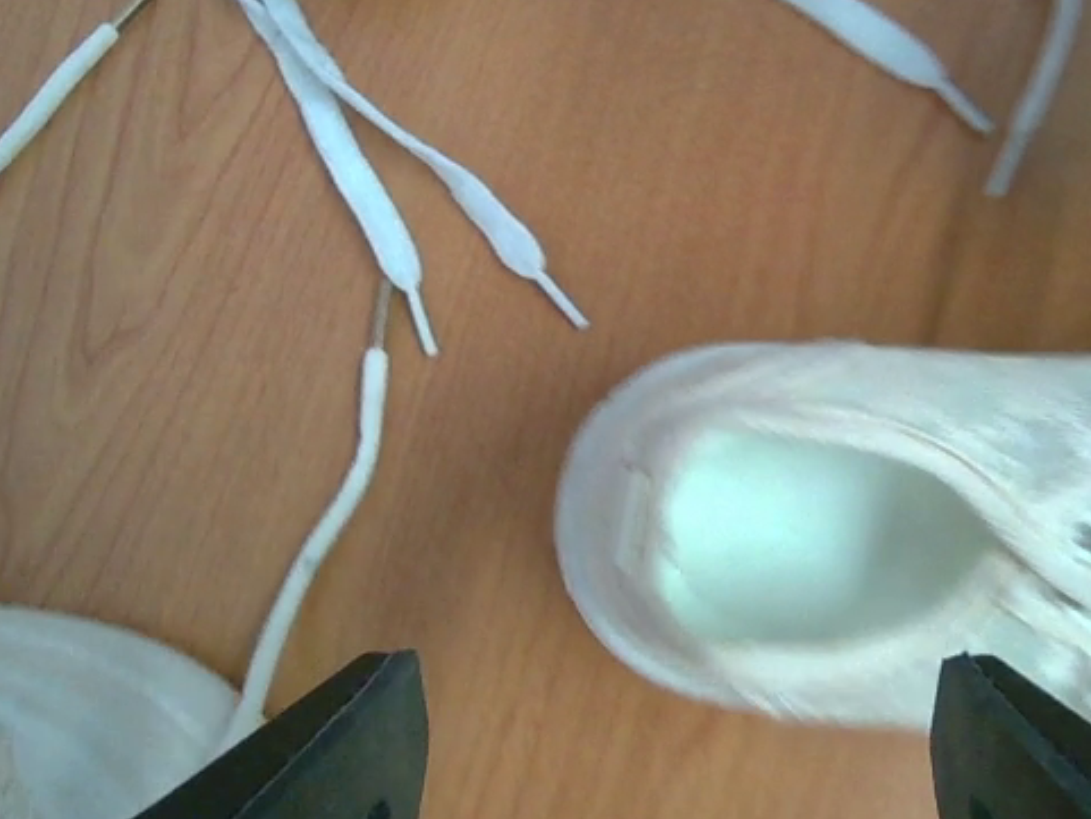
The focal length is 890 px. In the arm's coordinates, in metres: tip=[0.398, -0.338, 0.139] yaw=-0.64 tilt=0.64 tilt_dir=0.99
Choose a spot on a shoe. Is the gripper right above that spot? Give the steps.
Shoe: pixel (797, 525)
Where the gripper would land: (698, 651)
Gap right in the picture ≈ 0.019 m
Gap up in the picture ≈ 0.023 m
Picture right, in the arm's axes = (cos(yaw), sin(yaw)) = (cos(-0.64), sin(-0.64)) = (0.802, -0.597)
Picture up, in the arm's axes = (-sin(yaw), cos(yaw)) = (0.597, 0.802)
Move = gap right · picture right + gap up · picture up = 0.019 · (0.802, -0.597) + 0.023 · (0.597, 0.802) = (0.029, 0.007) m
Goal = tip + move = (0.398, -0.338) + (0.029, 0.007) = (0.427, -0.331) m
Length of the move = √(0.029² + 0.007²) = 0.030 m
Lined up (within 0.02 m)? 0.030 ≥ 0.02, so no
